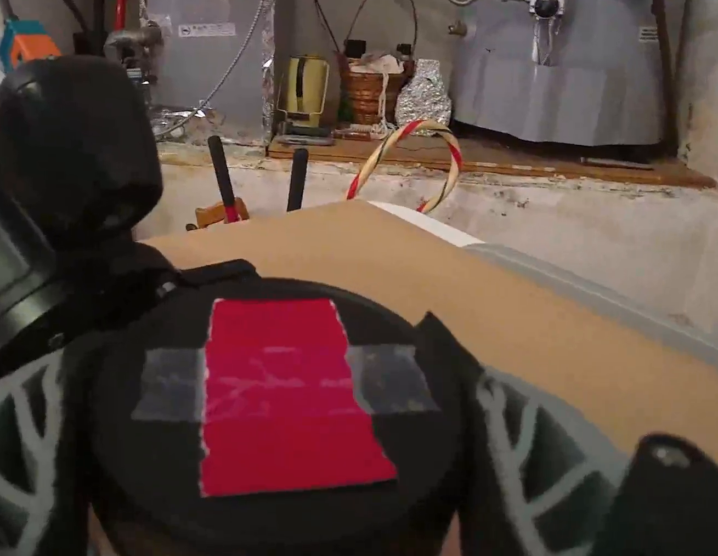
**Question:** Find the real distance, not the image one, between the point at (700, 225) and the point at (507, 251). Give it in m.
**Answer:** 1.265

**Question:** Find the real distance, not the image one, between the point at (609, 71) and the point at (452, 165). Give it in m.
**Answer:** 0.484

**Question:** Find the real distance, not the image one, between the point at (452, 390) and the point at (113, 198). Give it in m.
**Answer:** 0.079

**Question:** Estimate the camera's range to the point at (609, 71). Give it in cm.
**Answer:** 127.6

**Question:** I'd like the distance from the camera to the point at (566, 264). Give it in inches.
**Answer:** 54.1

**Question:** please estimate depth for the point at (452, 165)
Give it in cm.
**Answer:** 119.4

